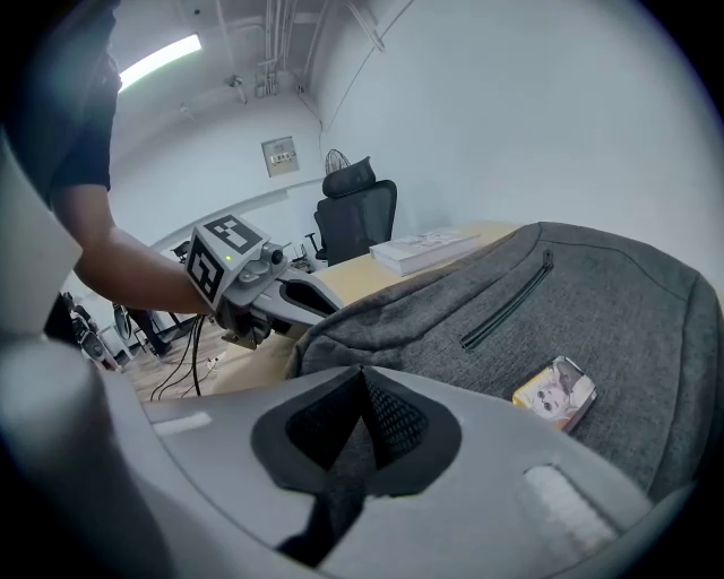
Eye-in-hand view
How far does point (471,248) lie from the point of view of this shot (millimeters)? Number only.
383
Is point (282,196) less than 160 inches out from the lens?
yep
